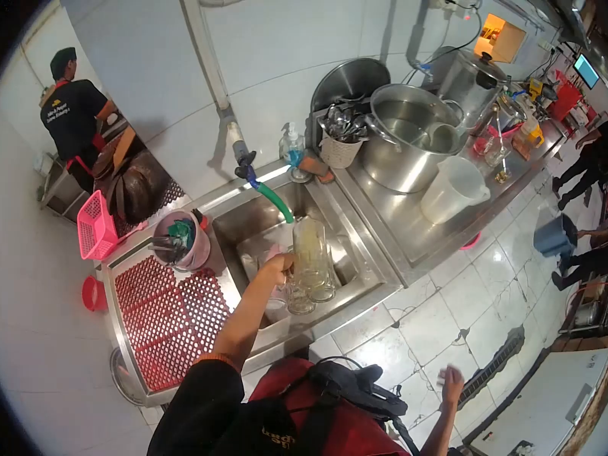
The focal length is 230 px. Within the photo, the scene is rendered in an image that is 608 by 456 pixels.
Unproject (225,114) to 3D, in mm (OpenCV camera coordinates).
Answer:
(-204, -288, 524)

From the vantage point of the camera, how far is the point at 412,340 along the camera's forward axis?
1.315 meters

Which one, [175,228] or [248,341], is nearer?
[248,341]

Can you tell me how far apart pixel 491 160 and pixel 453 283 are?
1.010 meters

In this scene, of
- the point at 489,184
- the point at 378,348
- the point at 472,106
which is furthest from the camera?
the point at 378,348

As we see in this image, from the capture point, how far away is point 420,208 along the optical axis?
0.738m

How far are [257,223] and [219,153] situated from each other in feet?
1.350

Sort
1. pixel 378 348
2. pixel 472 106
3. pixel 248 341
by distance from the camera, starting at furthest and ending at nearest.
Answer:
pixel 378 348 > pixel 472 106 > pixel 248 341

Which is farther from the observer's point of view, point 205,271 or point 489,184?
point 489,184

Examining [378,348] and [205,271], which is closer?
[205,271]

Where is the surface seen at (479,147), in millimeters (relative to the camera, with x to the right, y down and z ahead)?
(815, -392, 821)

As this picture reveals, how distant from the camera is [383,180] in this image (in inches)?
30.83

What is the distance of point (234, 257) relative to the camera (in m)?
0.982

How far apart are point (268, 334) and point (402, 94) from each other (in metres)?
0.867

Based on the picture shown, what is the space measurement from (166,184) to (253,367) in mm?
743

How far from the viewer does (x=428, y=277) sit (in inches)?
57.68

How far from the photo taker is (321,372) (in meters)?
0.438

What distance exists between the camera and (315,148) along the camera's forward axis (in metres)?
0.818

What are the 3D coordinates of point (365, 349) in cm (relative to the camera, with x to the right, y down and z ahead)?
(39.3, 80.9, 136.5)

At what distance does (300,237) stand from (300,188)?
0.283 meters

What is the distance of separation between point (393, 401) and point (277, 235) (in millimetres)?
848

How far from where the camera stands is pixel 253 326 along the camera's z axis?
44.3cm

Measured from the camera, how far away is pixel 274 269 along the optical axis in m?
0.533
